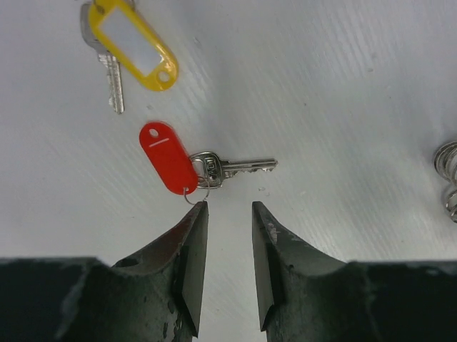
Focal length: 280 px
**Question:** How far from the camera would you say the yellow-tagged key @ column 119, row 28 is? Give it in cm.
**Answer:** 12.9 centimeters.

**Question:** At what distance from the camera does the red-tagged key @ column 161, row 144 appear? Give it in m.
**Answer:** 0.158 meters.

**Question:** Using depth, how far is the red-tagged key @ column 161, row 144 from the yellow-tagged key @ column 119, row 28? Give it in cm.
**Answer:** 6.0 centimeters.

